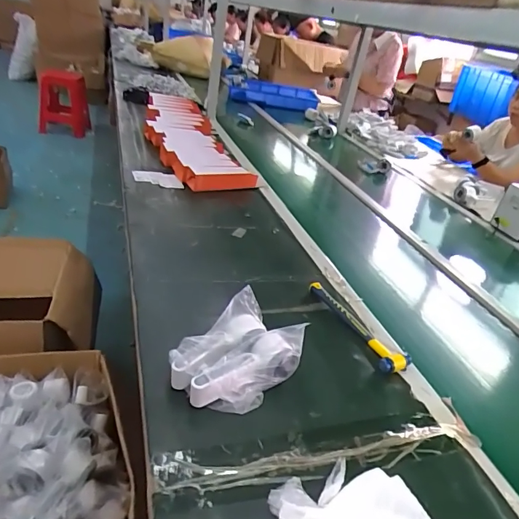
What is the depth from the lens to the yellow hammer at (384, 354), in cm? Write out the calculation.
Edges: (309, 289), (406, 368)
Real span across the line of sight ≈ 22.9 cm
Span in the image = sqrt((406 - 309)^2 + (368 - 289)^2) = 125 px
Focal length ≈ 430 px
Depth = focal length * real span / span in the image = 430 * 22.9 / 125 = 78.8 cm
